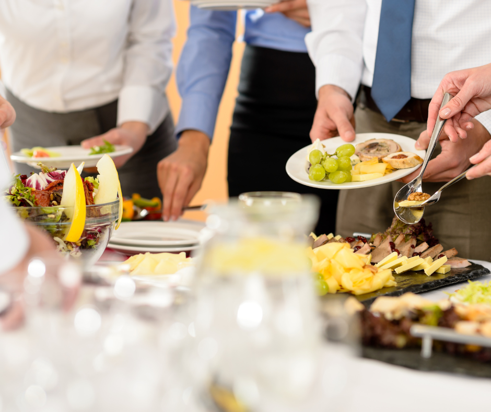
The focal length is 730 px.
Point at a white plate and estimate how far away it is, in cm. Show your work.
Location: (333, 144)
Opposite edges: (286, 170), (425, 151)
Size in pixels = √((425 - 286)² + (170 - 151)²) = 140 px
Actual size ≈ 27.9 cm
Distance = focal length · actual size / size in pixels = 730 · 27.9 / 140 = 145.5 cm
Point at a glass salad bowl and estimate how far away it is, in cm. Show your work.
Location: (61, 226)
Opposite edges: (13, 209), (110, 233)
Size in pixels = √((110 - 13)² + (233 - 209)²) = 100 px
Actual size ≈ 15.2 cm
Distance = focal length · actual size / size in pixels = 730 · 15.2 / 100 = 111.0 cm
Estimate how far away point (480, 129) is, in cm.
152.8
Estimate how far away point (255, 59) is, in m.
1.958
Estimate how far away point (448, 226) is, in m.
1.553
